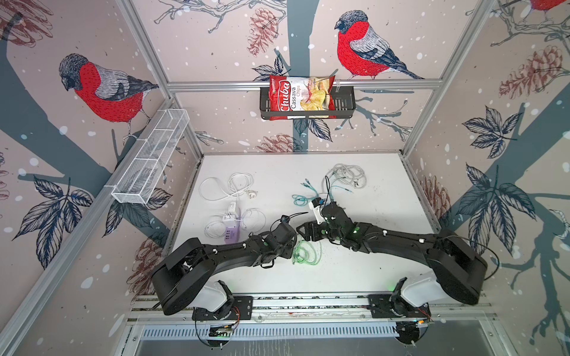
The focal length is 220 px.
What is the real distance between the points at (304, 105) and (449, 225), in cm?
82.1
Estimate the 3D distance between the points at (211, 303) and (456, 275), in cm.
59.5
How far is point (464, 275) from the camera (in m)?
0.43
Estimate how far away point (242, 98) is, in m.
1.04
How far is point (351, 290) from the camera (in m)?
0.79
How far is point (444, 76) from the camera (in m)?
0.93
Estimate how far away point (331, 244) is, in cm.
75.4
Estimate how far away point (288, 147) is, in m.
1.27
